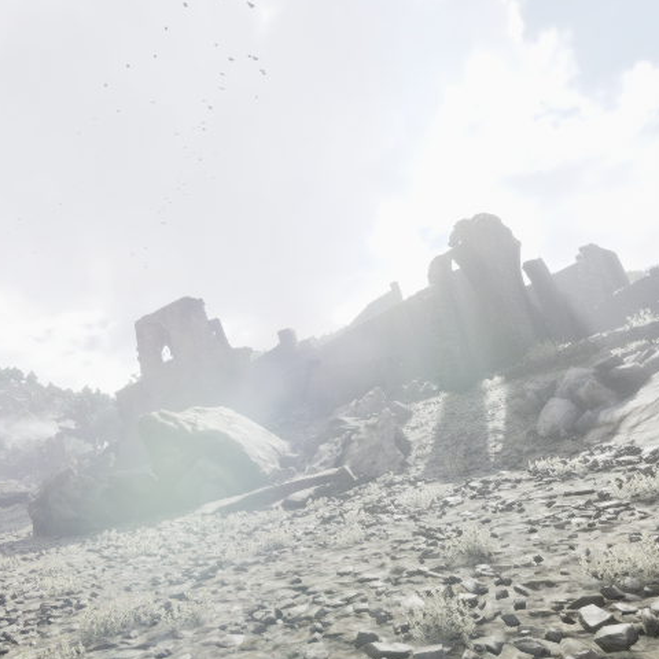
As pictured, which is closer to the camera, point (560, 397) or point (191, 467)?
point (560, 397)

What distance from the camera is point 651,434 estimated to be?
5.56 metres

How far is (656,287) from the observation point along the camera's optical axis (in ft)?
71.2

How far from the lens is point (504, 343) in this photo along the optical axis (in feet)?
64.2

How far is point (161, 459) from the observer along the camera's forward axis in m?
13.5

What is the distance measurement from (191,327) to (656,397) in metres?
29.3

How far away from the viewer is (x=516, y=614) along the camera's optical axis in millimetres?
2101

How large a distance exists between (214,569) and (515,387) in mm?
10986

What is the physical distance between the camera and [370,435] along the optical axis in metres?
11.6

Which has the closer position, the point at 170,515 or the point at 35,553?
the point at 35,553

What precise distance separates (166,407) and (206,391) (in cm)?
364

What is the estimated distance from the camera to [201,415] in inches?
624

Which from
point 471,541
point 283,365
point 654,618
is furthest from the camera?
point 283,365

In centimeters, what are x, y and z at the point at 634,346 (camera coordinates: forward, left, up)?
(1132, -731, -49)

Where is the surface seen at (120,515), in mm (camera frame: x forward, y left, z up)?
(12339, 6316, -5629)

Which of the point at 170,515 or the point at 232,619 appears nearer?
the point at 232,619

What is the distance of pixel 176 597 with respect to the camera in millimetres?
3515

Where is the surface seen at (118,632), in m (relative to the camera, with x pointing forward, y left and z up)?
(2.82, 1.48, -2.12)

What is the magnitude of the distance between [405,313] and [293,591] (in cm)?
2954

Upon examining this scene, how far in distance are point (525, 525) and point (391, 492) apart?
4086mm

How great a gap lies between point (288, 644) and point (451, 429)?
9870 millimetres

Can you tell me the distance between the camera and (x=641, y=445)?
5.34 metres

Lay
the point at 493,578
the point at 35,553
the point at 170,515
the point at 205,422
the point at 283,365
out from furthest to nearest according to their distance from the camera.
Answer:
1. the point at 283,365
2. the point at 205,422
3. the point at 170,515
4. the point at 35,553
5. the point at 493,578
